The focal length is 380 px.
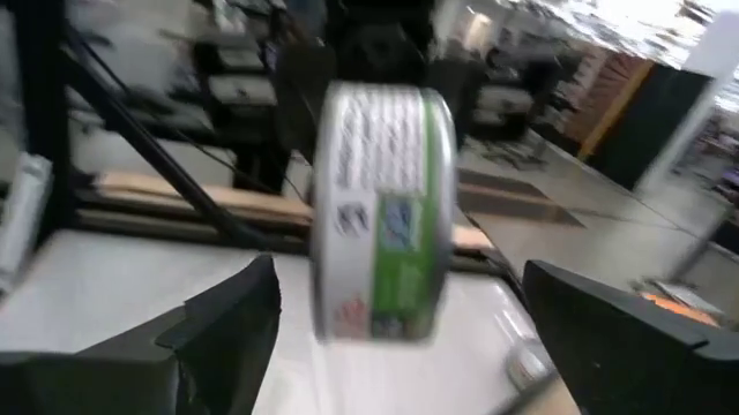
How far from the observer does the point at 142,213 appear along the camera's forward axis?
561mm

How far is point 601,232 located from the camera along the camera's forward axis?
10.814 feet

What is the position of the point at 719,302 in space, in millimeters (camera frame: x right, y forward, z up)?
(2449, 2639, -665)

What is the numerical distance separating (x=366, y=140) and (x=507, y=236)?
2750 millimetres

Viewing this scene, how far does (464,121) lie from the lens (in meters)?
0.190

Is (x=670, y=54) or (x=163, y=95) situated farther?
(x=670, y=54)

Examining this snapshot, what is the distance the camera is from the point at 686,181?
430.3 cm

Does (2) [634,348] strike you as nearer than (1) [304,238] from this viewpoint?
Yes

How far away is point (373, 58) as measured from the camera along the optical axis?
19.5cm

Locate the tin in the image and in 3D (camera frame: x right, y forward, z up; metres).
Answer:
[381, 213], at (0.002, 0.098, -0.001)

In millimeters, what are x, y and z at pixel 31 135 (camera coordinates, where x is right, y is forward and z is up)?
(-394, 426, 85)

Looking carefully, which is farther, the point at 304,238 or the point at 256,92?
the point at 304,238

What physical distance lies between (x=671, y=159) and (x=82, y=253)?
17.689ft

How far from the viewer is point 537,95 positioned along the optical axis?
0.203 meters

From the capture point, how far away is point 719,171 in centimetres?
402.7

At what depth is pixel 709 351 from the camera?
5.8cm

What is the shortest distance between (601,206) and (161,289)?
14.211ft

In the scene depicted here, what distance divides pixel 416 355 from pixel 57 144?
515 millimetres
